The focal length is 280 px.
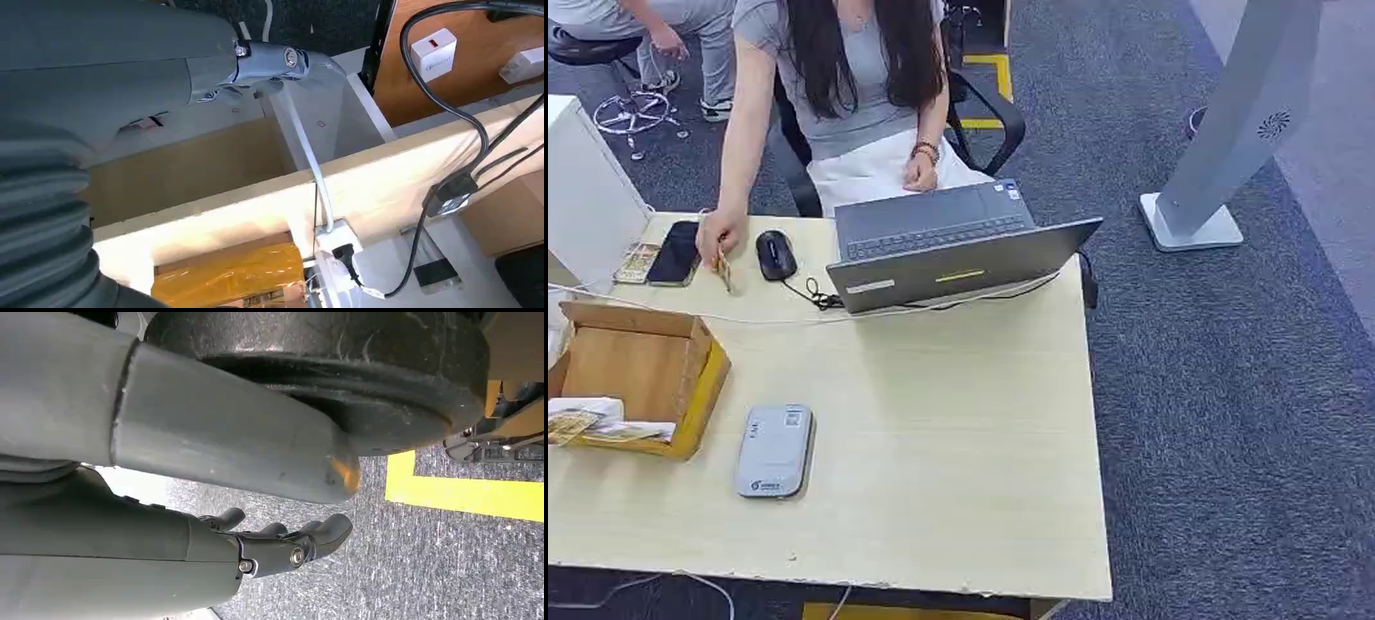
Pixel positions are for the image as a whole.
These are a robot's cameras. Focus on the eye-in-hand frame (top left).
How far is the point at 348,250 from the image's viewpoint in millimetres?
559

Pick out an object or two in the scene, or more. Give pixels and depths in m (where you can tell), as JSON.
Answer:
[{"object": "power strip", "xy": [329, 239], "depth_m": 0.534}, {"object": "white cable", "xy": [315, 167]}]
